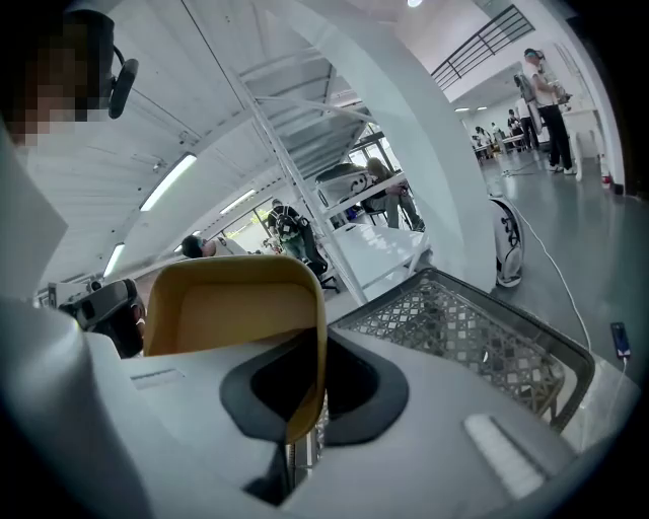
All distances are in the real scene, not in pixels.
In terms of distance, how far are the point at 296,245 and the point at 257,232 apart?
307.4 cm

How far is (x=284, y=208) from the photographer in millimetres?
2266

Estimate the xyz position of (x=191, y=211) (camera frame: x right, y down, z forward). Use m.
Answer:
(-3.399, -1.178, 3.252)

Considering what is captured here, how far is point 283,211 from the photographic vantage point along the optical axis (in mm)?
2253

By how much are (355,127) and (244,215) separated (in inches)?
191.12

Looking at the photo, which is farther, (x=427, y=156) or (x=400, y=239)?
(x=400, y=239)

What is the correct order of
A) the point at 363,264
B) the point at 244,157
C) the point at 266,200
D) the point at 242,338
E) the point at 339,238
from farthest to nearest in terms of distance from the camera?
the point at 266,200
the point at 244,157
the point at 339,238
the point at 363,264
the point at 242,338

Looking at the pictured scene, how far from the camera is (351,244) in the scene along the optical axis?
147.8 cm

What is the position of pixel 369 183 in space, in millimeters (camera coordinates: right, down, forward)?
(358, -534, 1050)

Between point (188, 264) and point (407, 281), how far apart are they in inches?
25.97

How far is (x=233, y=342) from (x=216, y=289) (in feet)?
0.189

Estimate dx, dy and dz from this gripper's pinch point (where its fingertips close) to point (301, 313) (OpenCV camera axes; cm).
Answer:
(-1.1, 0.0, 3.0)

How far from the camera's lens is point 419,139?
415mm

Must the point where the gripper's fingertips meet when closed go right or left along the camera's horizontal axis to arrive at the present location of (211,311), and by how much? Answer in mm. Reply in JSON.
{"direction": "left", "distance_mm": 110}

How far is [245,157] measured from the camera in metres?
2.797

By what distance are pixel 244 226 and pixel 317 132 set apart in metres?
4.885

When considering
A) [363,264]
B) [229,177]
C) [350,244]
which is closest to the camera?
[363,264]

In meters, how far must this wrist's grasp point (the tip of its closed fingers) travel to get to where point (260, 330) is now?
0.062

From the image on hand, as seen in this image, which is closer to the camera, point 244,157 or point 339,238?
point 339,238

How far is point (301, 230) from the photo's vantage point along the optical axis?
2.211 metres

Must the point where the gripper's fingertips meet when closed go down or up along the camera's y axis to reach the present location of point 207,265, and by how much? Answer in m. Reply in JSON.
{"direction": "up", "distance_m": 0.044}

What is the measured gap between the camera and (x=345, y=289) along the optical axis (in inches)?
77.03

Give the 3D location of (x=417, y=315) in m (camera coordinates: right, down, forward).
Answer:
(0.301, 0.186, 0.420)

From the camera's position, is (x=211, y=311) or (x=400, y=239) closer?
(x=211, y=311)

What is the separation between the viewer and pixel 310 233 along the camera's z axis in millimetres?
2146

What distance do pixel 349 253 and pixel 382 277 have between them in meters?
0.533

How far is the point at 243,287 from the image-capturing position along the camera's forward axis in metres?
0.144
